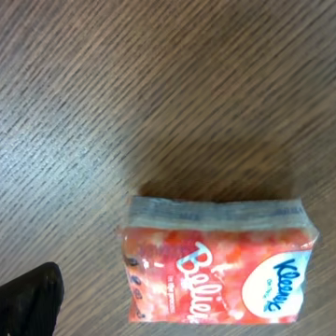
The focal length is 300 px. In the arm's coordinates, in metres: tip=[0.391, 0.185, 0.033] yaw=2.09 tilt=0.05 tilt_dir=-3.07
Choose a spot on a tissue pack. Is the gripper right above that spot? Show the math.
Tissue pack: pixel (215, 266)
Where the gripper would land: (207, 257)
Error right in the picture ≈ 0.002 m
Error up in the picture ≈ -0.004 m
Picture right, in the arm's axes = (cos(yaw), sin(yaw)) = (cos(2.09), sin(2.09)) = (-0.496, 0.868)
Picture up, in the arm's axes = (-sin(yaw), cos(yaw)) = (-0.868, -0.496)
Move = error right * picture right + error up * picture up = 0.002 * (-0.496, 0.868) + (-0.004) * (-0.868, -0.496) = (0.002, 0.004) m
New position = tip + move = (0.391, 0.185) + (0.002, 0.004) = (0.393, 0.189) m
Length of the move = sqrt(0.002^2 + 0.004^2) = 0.004 m
Lined up (within 0.02 m)? 0.004 < 0.02, so yes
